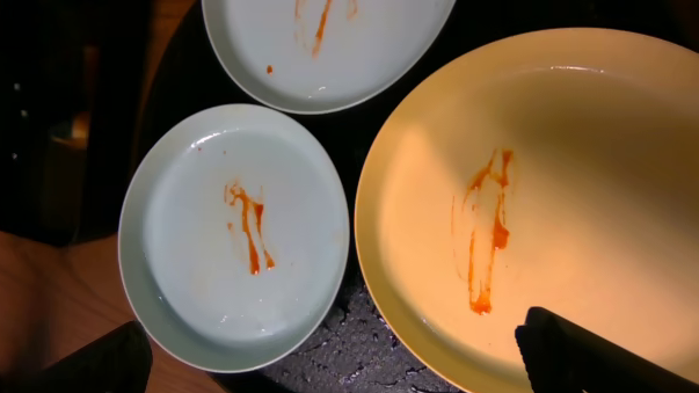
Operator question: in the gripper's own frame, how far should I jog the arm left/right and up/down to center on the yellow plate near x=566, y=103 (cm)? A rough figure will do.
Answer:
Right 12 cm, up 4 cm
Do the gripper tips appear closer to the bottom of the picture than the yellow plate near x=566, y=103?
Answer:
Yes
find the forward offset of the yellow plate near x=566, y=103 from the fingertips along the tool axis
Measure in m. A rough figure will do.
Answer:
0.12 m
